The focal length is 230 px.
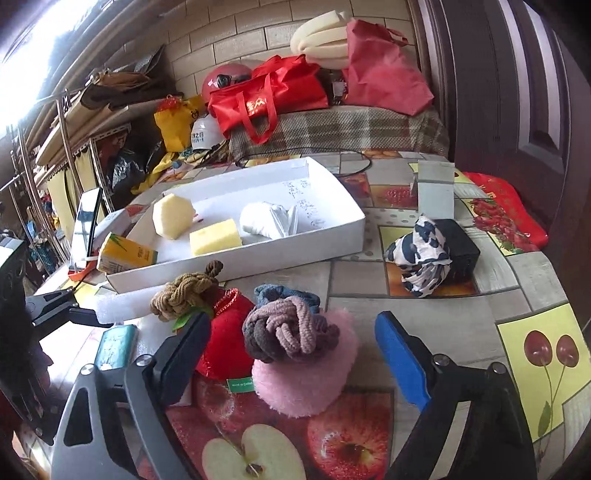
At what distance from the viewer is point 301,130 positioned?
2.133 ft

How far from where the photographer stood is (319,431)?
106mm

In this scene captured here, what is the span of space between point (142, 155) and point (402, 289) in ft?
3.922

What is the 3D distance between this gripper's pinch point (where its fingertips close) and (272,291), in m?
0.019

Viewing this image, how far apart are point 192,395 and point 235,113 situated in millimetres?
757

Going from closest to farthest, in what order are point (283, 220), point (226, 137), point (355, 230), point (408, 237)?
point (408, 237)
point (355, 230)
point (283, 220)
point (226, 137)

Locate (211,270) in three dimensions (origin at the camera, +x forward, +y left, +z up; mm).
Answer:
(161, 60, -15)

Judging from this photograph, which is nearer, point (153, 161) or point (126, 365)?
point (126, 365)

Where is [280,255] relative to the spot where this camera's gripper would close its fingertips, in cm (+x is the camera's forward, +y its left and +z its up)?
(8.9, 1.3, 3.2)

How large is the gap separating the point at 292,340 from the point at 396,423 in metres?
0.094

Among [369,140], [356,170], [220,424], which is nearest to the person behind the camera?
[220,424]

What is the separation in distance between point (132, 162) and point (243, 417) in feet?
3.770

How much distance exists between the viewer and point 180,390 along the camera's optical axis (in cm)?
7.1

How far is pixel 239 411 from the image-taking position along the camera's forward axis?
4.80 inches

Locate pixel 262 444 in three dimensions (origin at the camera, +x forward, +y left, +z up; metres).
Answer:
(0.102, 0.019, -0.120)

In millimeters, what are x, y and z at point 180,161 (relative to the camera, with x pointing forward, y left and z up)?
(817, 468, 371)

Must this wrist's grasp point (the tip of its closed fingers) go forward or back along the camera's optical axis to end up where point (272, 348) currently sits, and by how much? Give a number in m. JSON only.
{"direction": "back", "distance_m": 0.035}

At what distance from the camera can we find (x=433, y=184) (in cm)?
25.6

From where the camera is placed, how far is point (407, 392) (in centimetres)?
6.8

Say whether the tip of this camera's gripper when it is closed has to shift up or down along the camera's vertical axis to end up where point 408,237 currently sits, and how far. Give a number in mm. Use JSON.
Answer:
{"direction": "up", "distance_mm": 48}

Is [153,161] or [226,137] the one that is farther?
[153,161]

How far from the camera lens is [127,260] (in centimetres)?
20.8

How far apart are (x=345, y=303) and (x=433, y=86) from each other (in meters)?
0.817

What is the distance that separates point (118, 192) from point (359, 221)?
1.210 meters

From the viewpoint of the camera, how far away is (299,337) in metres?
0.092

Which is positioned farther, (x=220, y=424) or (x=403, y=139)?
(x=403, y=139)

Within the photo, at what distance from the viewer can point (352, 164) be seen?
48.1cm
